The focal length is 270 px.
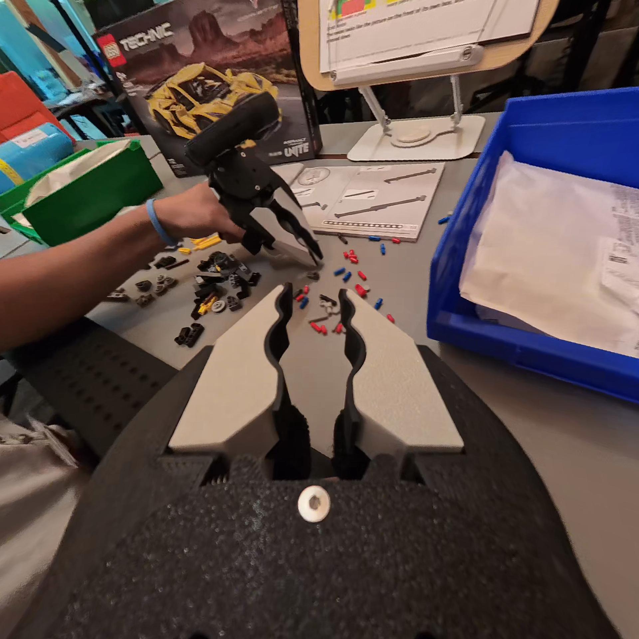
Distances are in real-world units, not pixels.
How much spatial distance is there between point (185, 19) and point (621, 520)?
0.794m

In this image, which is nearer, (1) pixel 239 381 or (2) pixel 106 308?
(1) pixel 239 381

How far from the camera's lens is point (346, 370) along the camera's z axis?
26.3cm

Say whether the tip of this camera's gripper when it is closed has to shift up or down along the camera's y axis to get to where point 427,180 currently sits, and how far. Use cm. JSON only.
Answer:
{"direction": "up", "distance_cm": 20.2}

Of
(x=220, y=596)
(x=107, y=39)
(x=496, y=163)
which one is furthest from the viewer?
(x=107, y=39)

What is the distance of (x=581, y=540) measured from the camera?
161 millimetres

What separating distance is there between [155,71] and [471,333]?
0.721 m

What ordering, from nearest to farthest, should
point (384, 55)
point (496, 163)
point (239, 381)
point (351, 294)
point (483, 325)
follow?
point (239, 381) < point (351, 294) < point (483, 325) < point (496, 163) < point (384, 55)

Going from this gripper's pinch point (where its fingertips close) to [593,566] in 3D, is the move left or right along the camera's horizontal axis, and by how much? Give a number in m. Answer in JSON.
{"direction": "right", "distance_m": 0.158}

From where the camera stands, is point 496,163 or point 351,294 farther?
point 496,163

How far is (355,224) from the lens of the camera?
0.395m

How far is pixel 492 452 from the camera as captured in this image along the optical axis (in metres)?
0.062

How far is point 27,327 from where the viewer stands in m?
0.336

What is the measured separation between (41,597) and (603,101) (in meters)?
0.480

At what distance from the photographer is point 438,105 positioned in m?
2.212

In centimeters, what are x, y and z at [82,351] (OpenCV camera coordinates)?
(-30.2, 4.0, 34.1)

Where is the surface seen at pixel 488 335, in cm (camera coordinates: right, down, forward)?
(12.5, 1.2, 19.9)

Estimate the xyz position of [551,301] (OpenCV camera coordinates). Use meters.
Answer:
(0.174, -0.014, 0.201)

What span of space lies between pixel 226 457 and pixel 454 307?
0.253 metres

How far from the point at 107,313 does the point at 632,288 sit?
1.963 feet

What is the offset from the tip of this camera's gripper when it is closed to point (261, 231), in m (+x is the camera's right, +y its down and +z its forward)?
(-0.066, -0.087, 0.159)

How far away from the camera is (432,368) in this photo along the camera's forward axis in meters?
0.084

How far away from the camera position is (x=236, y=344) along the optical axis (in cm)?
9.4

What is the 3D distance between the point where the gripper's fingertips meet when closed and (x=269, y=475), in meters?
0.149

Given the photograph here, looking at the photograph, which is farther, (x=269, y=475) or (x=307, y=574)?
(x=269, y=475)

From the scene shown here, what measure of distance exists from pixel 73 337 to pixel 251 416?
17.03 inches

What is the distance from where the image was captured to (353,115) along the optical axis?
192.5 cm
